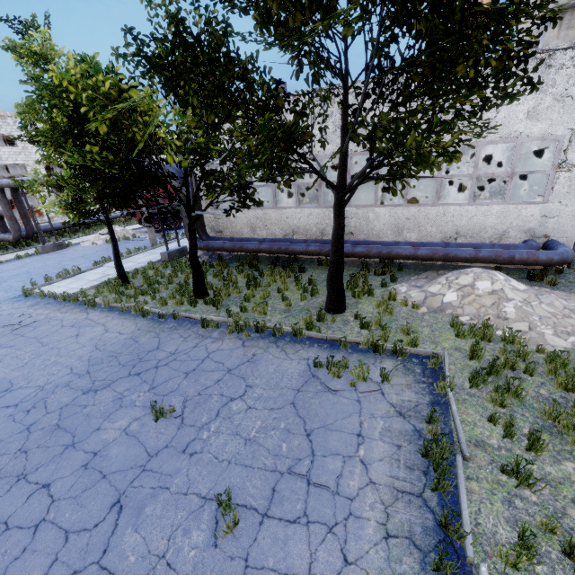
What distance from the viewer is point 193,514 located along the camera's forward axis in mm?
4324

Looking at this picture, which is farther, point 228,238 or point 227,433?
point 228,238

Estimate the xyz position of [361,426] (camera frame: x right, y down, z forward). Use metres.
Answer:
(1.44, 2.69, 5.57)

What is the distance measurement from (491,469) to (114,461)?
6.48m

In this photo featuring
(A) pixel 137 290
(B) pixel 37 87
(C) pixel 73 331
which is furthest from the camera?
(A) pixel 137 290

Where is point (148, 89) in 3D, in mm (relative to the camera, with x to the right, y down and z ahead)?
(-3329, -4751, 6895)

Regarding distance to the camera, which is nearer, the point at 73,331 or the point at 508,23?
the point at 508,23

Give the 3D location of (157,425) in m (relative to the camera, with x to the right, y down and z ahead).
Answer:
(-2.68, 2.84, 5.93)

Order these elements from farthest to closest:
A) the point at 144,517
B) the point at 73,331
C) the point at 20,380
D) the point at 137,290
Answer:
the point at 137,290, the point at 73,331, the point at 20,380, the point at 144,517

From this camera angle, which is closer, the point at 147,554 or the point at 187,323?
the point at 147,554

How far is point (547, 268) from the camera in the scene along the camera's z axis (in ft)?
37.9

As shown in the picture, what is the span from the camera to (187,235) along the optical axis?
16.1 meters

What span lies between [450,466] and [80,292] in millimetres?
14819

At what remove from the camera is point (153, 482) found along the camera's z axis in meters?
4.81

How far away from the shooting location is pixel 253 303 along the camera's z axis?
11.1 meters

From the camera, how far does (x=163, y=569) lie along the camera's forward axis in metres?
3.74

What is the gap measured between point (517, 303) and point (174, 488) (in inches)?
395

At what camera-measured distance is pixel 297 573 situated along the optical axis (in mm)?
3611

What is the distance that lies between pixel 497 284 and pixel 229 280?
10.2 meters

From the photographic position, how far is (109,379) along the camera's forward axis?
7410 millimetres

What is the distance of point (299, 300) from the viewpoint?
436 inches

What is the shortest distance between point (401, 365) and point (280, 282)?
6.72 m

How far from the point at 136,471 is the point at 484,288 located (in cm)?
1032
